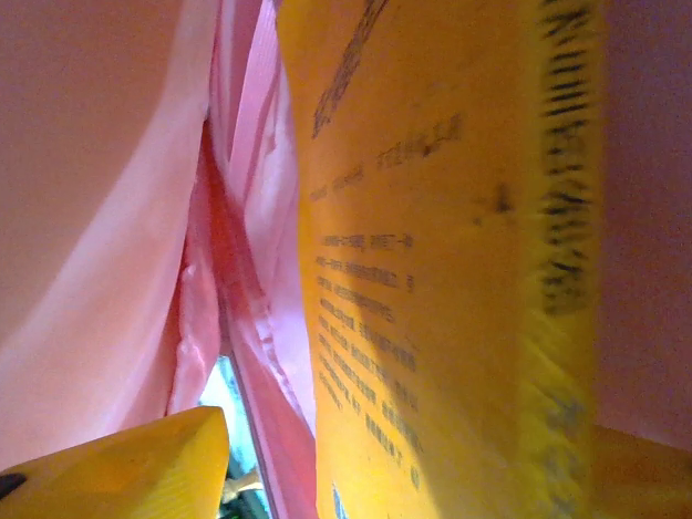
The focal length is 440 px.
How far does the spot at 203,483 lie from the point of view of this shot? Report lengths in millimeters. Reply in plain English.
The camera is 80 millimetres from the spot at 203,483.
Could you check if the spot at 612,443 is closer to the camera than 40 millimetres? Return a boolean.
False
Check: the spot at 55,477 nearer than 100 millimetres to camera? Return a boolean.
True
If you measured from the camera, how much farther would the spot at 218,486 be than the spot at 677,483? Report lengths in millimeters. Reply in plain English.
Approximately 29 millimetres.
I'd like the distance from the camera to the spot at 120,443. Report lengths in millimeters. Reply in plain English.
Somewhere near 73 millimetres.
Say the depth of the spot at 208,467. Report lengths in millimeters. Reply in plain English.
Maybe 83 millimetres.
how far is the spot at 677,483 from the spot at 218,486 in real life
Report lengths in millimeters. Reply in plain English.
Around 79 millimetres.
